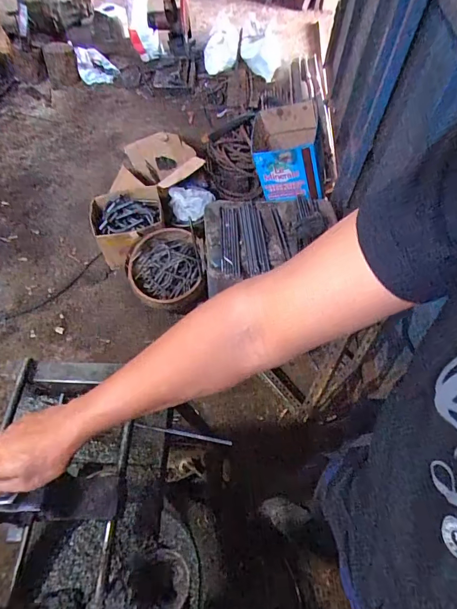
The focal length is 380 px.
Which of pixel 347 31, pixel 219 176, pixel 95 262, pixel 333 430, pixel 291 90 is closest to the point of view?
pixel 333 430

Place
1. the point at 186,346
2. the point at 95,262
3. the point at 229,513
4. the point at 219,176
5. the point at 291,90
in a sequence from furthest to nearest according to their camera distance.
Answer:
the point at 291,90
the point at 219,176
the point at 95,262
the point at 229,513
the point at 186,346

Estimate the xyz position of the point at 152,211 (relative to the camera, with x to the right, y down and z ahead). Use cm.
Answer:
(-33.3, -40.7, 168.4)

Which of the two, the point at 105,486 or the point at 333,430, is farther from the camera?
the point at 333,430

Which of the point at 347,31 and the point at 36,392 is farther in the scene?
the point at 347,31

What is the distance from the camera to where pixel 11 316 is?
158.7 cm

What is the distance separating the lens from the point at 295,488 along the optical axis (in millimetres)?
1241

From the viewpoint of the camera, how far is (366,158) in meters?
1.480

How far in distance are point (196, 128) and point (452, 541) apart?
2.407 m

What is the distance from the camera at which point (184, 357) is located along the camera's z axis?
338 millimetres

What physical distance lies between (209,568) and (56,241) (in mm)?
1501

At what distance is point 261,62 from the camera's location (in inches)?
96.36

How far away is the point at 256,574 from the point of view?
1.105 metres

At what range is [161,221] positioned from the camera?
5.281ft

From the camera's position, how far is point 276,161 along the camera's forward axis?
5.484ft

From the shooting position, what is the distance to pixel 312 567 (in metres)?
1.124

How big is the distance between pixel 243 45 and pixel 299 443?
2337 millimetres

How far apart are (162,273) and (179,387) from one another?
3.985 ft

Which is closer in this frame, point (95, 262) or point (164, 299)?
point (164, 299)

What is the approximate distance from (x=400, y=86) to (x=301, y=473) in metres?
1.339

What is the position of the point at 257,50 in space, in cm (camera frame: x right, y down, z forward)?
(18.7, -163.2, 246.8)

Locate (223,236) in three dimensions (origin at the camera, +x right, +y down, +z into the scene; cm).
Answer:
(-1.8, -23.7, 133.3)

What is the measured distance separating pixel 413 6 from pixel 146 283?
120.9 centimetres
